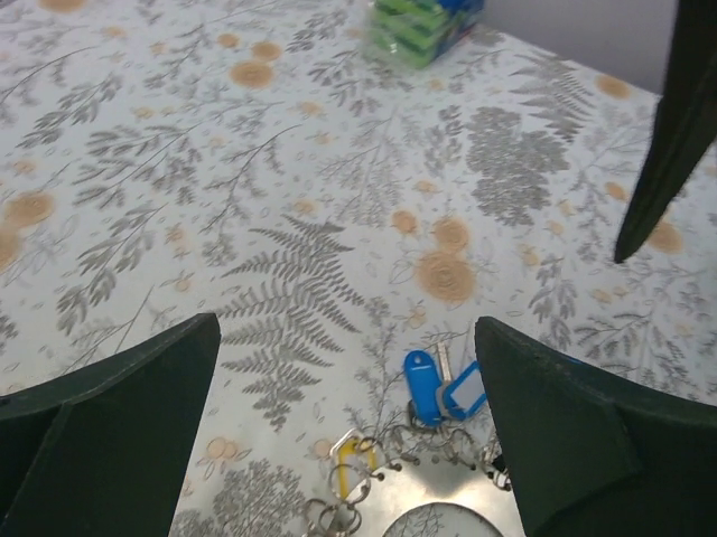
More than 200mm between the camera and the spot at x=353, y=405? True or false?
true
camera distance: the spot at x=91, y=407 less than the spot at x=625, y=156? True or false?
true
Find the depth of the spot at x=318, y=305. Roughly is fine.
302mm
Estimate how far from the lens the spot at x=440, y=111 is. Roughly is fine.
432mm
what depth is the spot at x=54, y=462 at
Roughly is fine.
68mm
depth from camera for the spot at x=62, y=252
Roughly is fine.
291mm
